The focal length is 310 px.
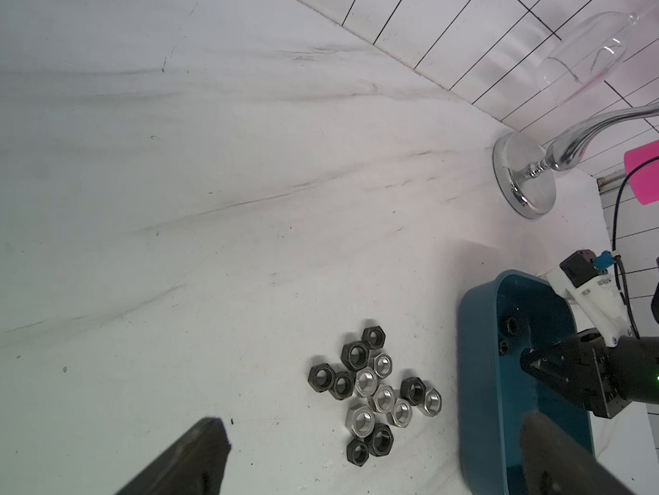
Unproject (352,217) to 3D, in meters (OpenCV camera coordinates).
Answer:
(0.028, -0.031, 0.346)

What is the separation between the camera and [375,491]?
0.922 ft

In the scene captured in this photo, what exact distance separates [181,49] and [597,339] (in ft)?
1.520

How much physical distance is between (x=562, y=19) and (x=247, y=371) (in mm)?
558

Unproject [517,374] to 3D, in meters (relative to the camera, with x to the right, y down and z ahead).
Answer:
(0.250, 0.158, 0.389)

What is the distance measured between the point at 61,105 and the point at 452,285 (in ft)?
1.341

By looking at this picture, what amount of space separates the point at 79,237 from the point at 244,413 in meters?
0.168

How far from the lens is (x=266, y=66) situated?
0.347 metres

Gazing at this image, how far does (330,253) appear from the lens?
0.323 metres

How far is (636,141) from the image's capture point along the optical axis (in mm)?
562

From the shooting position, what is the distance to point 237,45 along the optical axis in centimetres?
33.7

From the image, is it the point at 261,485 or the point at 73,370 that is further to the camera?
the point at 261,485

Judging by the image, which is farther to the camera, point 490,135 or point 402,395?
point 490,135

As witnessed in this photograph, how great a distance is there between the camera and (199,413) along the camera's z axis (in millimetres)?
240

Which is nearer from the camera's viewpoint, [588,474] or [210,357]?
[588,474]

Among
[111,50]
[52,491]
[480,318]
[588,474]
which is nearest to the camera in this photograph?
[588,474]

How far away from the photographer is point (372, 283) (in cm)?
33.6

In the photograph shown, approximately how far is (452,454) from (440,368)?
8.4 centimetres

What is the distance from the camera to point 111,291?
238mm

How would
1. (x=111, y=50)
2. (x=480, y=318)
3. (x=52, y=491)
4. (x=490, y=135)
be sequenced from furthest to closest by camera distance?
(x=490, y=135), (x=480, y=318), (x=111, y=50), (x=52, y=491)

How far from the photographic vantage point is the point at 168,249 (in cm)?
25.9

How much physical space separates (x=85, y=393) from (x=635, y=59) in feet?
2.447

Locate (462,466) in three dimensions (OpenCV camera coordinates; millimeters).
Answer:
(147, 225, 328)
